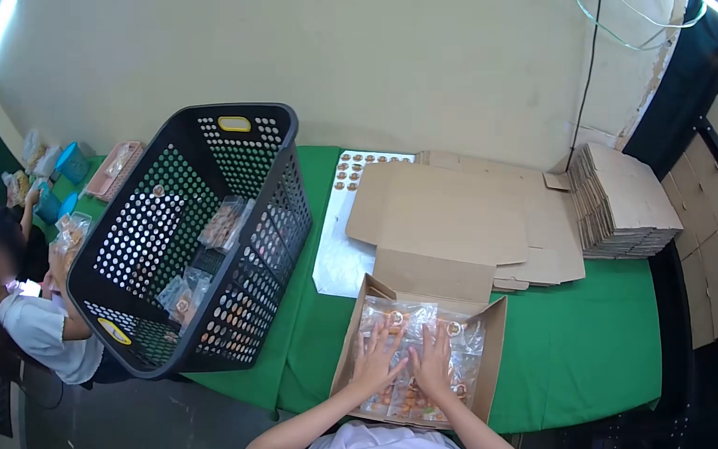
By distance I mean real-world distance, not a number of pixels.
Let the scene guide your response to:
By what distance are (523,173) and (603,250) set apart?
37.8 centimetres

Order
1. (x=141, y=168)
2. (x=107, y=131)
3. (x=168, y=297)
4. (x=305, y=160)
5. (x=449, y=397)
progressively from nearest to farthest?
(x=449, y=397)
(x=141, y=168)
(x=168, y=297)
(x=305, y=160)
(x=107, y=131)

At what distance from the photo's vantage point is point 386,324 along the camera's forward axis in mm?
571

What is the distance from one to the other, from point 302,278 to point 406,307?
0.269 meters

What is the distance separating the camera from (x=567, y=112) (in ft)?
2.055

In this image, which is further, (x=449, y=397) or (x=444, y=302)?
(x=444, y=302)

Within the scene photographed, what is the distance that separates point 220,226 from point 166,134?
11.97 inches

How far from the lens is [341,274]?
0.722 metres

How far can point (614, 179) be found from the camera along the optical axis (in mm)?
1211

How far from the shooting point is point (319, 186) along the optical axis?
87.4 cm

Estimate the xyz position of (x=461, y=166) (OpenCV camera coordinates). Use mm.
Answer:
(321, -180, 848)

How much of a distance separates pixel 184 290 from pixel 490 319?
0.814 m

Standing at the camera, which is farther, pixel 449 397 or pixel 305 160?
pixel 305 160

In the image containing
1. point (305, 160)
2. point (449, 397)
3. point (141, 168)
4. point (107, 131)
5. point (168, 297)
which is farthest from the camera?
point (107, 131)

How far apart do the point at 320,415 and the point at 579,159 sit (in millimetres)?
1007

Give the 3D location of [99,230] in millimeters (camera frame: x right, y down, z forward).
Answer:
(-618, 25, 478)

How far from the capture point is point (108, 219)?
494 millimetres

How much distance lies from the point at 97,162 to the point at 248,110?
4.784 ft

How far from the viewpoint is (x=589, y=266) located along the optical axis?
2.169 ft

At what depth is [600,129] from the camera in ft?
2.039

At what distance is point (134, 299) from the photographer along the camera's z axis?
0.566m

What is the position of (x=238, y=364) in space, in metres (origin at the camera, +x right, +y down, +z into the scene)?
(-0.283, 0.336, 0.583)

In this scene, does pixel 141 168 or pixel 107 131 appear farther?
pixel 107 131
